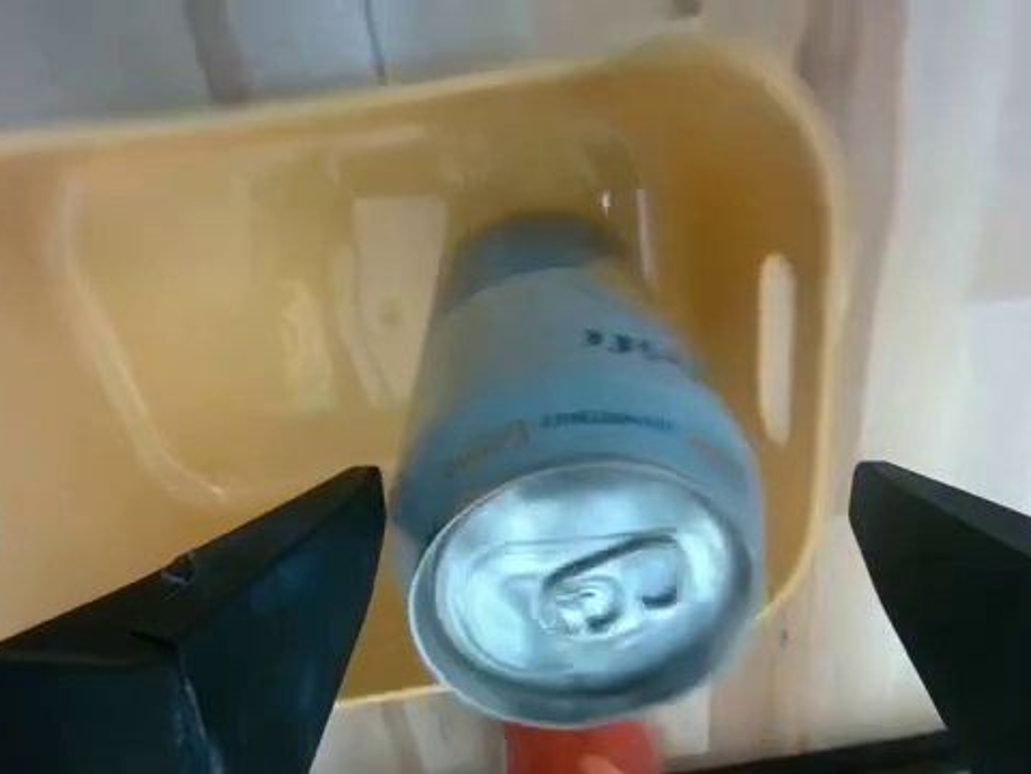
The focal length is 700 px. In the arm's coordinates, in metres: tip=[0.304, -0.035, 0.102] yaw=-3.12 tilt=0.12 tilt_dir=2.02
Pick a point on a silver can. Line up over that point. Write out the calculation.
Silver can: pixel (570, 499)
Where the gripper would land: (643, 505)
Gap right in the image ≈ -0.012 m
Gap up in the image ≈ 0.006 m
Image right, in the arm's axes = (cos(yaw), sin(yaw)) = (cos(-3.12), sin(-3.12)) = (-1.000, -0.022)
Image up, in the arm's axes = (-sin(yaw), cos(yaw)) = (0.022, -1.000)
Move = gap right * image right + gap up * image up = -0.012 * (-1.000, -0.022) + 0.006 * (0.022, -1.000) = (0.012, -0.006) m
Goal = tip + move = (0.304, -0.035) + (0.012, -0.006) = (0.316, -0.041) m
Length of the move = sqrt(0.012^2 + (-0.006)^2) = 0.013 m
Lined up already (within 0.02 m)? 0.013 < 0.02, so yes
